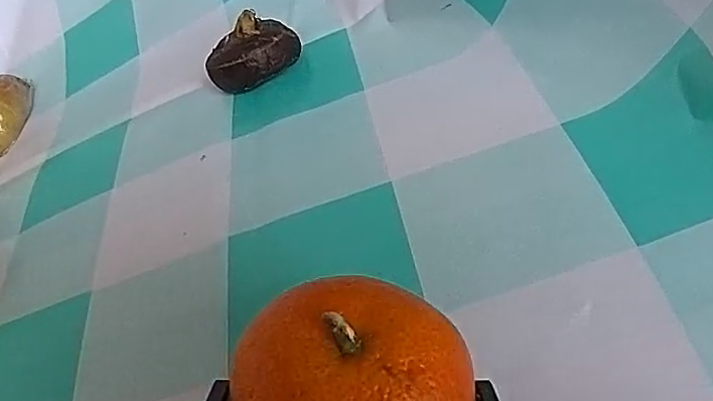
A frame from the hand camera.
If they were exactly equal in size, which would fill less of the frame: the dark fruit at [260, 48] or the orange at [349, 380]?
The dark fruit

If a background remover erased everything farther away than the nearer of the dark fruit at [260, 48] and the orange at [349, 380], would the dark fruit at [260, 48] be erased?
Yes

